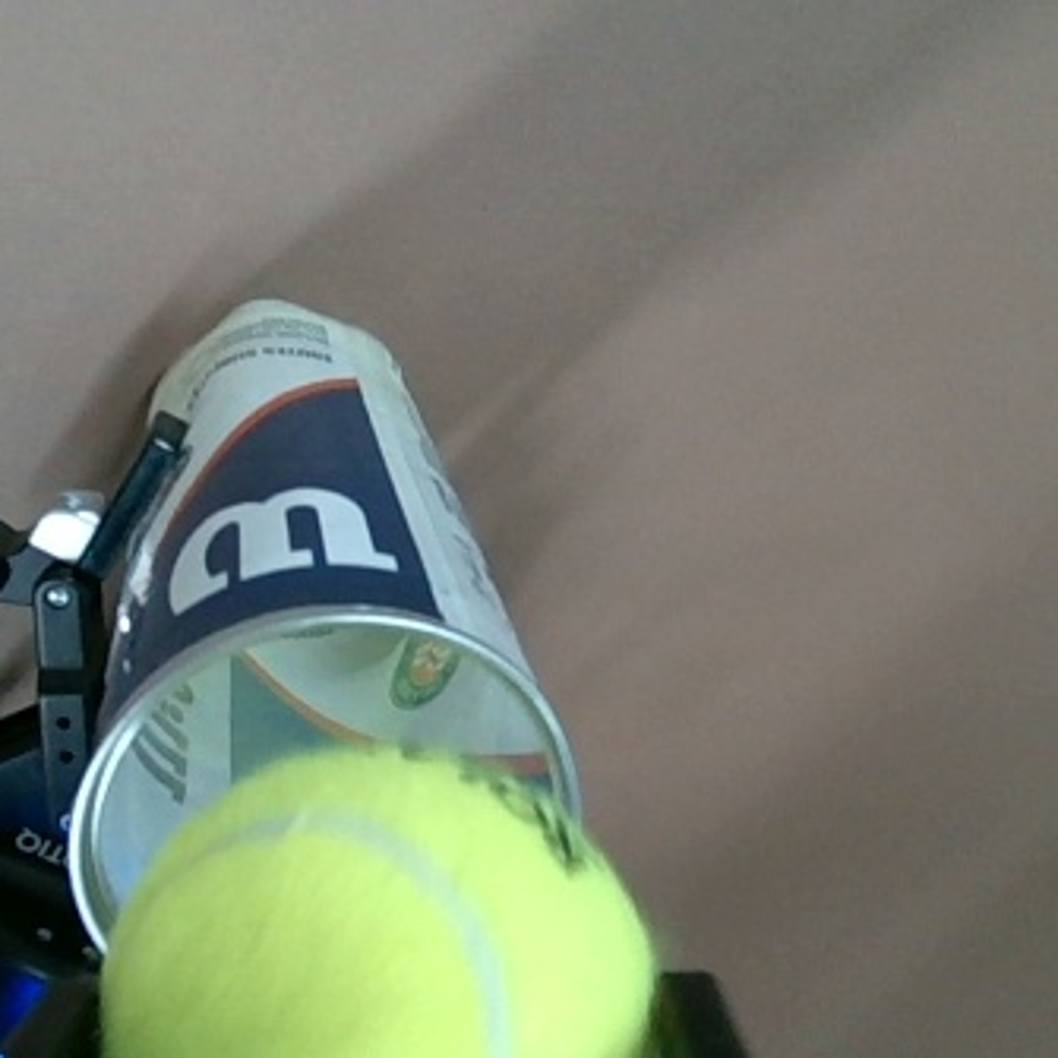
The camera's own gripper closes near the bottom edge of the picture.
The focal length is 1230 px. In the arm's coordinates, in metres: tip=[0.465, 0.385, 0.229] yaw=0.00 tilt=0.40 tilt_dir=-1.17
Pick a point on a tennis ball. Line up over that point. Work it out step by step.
Tennis ball: pixel (371, 1037)
Spot straight below the gripper: (384, 1018)
Gap right in the image: about -0.004 m
Gap up in the image: about 0.025 m
Image right, in the arm's axes = (cos(yaw), sin(yaw)) = (cos(0.00), sin(0.00)) = (1.000, 0.000)
Image up, in the arm's axes = (-sin(yaw), cos(yaw)) = (0.000, 1.000)
Move = gap right * image right + gap up * image up = -0.004 * (1.000, 0.000) + 0.025 * (0.000, 1.000) = (-0.004, 0.025) m
New position = tip + move = (0.465, 0.385) + (-0.004, 0.025) = (0.461, 0.410) m
Length of the move = sqrt((-0.004)^2 + 0.025^2) = 0.025 m
Already lined up (within 0.02 m)? 0.025 >= 0.02, so no
